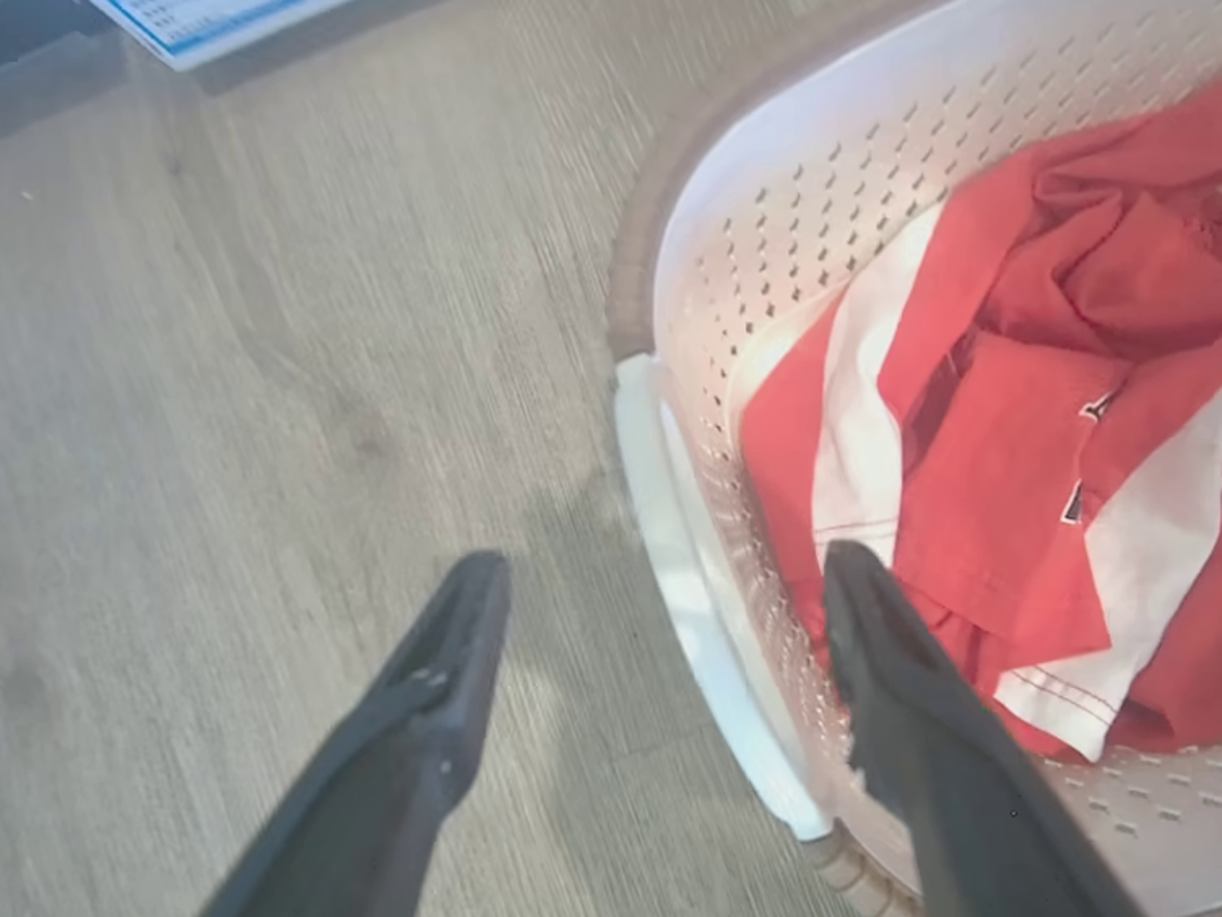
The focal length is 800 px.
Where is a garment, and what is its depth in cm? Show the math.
Pixel: (1102, 431)
Edges: (967, 181), (1214, 740)
Apparent span = √((1214 − 967)² + (740 − 181)²) = 611 px
Physical span ≈ 20.0 cm
Distance from the camera = focal length × physical span ÷ apparent span = 800 × 20.0 ÷ 611 = 26.2 cm
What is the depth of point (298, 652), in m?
0.347
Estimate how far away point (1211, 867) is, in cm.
18.6
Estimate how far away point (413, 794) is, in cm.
7.3
